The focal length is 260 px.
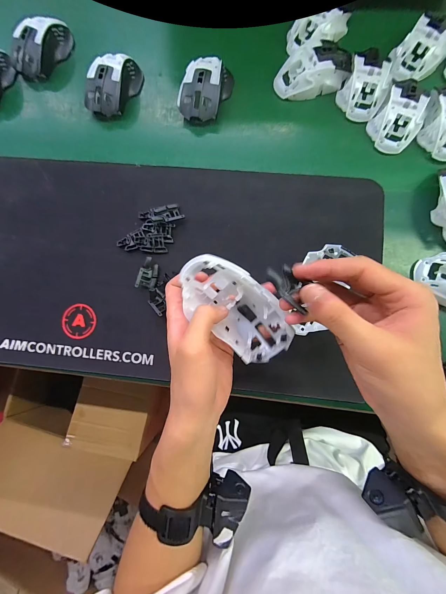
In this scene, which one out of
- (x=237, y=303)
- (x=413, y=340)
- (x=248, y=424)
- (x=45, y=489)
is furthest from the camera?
(x=45, y=489)

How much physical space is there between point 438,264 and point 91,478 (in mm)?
758

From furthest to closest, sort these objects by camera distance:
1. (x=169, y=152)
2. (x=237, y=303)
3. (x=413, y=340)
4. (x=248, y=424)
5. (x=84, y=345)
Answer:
(x=248, y=424), (x=169, y=152), (x=84, y=345), (x=237, y=303), (x=413, y=340)

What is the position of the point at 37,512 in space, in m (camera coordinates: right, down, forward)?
(-0.389, 0.454, 0.536)

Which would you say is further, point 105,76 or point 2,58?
point 2,58

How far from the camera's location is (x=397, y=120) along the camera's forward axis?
35.6 cm

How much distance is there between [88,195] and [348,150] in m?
0.388

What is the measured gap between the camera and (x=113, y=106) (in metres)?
0.390

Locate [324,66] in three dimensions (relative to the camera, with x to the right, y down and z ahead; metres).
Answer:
(0.146, -0.332, 0.367)

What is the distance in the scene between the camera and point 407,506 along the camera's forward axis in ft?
0.693

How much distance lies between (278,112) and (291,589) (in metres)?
0.544

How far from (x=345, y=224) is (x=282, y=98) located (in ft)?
0.727

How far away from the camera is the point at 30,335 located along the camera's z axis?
359 millimetres

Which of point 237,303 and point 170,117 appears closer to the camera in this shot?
point 237,303

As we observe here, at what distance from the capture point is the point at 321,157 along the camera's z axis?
14.80 inches

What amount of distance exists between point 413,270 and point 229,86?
1.258 feet

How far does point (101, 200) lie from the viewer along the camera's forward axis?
0.372 metres

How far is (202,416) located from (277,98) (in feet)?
1.491

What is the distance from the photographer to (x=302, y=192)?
1.201 feet

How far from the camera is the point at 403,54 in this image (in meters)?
0.376

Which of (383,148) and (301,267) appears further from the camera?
(383,148)

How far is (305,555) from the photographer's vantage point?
222 mm

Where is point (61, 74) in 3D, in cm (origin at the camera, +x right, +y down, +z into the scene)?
(-27.3, -37.6, 43.1)
